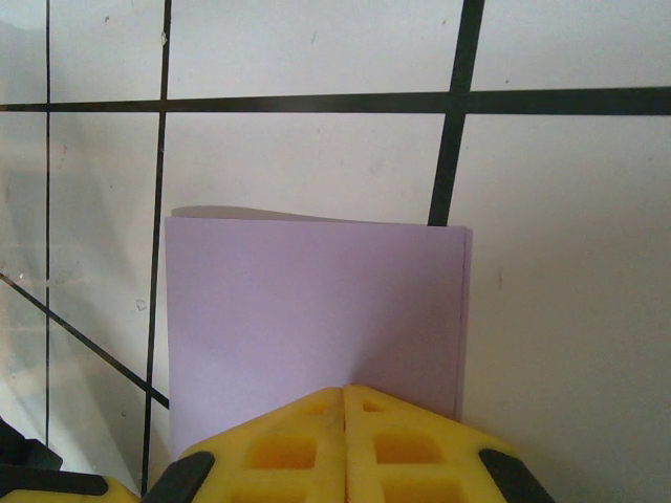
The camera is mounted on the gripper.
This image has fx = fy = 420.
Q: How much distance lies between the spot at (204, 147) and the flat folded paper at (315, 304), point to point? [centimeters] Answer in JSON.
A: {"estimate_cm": 5.9}
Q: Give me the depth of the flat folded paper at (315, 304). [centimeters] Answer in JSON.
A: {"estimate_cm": 9.8}
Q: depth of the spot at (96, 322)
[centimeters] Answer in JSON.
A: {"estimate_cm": 17.4}
